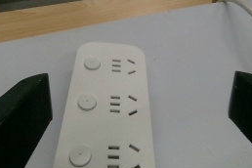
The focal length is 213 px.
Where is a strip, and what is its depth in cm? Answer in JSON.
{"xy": [106, 114], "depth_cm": 16.4}
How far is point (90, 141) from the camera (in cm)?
14.9
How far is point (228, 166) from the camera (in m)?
0.177
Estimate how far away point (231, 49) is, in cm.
28.1
